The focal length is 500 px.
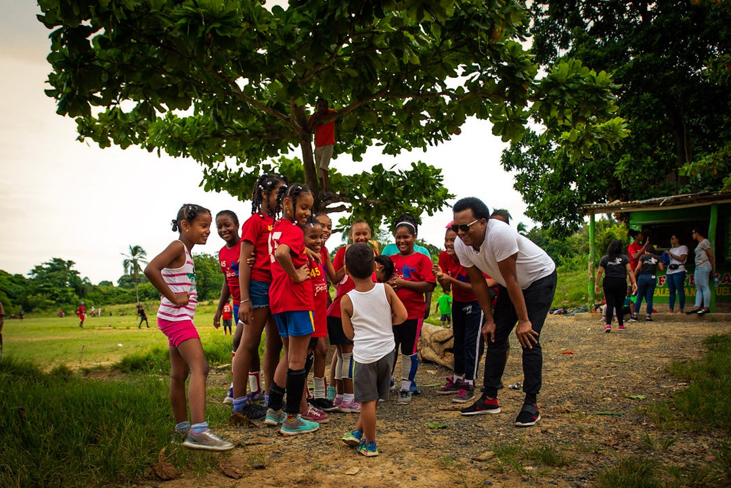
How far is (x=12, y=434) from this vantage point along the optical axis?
3.40 meters

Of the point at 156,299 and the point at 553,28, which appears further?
the point at 156,299

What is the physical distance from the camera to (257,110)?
677 cm

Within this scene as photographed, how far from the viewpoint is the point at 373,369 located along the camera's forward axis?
11.7 ft

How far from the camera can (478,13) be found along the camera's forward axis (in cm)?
455

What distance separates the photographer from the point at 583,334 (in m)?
9.62

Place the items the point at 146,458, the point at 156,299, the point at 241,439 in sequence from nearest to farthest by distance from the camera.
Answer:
1. the point at 146,458
2. the point at 241,439
3. the point at 156,299

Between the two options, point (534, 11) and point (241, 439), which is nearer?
point (241, 439)

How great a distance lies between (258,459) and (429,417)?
172 cm

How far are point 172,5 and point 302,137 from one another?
235 centimetres

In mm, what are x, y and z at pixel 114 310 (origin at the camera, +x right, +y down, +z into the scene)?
(-24840, 6519, 49000)

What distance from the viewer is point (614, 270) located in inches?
352

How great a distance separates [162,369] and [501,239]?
6.02m

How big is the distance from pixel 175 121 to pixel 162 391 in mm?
3747

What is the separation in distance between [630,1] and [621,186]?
5.96 metres

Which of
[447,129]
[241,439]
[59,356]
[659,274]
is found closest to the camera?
[241,439]

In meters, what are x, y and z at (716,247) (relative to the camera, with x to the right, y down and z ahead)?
(9.15, 0.10, 12.94)

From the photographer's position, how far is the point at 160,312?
344 cm

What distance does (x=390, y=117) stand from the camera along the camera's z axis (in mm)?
6773

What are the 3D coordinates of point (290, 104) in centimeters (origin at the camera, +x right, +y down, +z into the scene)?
(-93, -173, 614)

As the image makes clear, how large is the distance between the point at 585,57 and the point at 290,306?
14.5m

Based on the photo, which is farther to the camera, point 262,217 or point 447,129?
point 447,129

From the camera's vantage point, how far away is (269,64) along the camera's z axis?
174 inches
